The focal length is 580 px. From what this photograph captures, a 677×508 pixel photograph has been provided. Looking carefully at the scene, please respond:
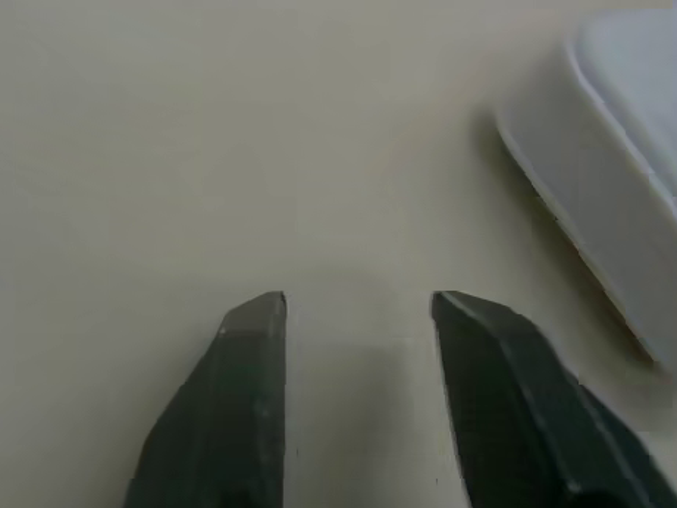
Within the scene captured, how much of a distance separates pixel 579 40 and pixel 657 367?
0.074m

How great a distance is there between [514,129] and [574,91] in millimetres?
15

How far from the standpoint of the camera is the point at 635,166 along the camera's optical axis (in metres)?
0.115

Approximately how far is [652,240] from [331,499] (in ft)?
0.252

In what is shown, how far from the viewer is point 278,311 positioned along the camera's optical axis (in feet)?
0.295

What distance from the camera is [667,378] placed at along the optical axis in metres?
0.135

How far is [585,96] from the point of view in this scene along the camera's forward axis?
119 mm

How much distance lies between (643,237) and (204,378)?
0.089 metres

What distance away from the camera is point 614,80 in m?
0.117

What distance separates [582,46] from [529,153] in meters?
0.023

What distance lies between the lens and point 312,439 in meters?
0.092

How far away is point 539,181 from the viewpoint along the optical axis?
13.0cm

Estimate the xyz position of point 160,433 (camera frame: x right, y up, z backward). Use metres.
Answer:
(-0.020, -0.021, -0.064)

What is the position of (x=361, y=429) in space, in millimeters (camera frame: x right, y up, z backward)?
(4, -29, -96)

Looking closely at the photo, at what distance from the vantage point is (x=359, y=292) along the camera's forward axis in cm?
11.1

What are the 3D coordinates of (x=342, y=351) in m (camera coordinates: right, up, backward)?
(0.001, -0.017, -0.103)

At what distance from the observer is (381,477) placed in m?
0.092
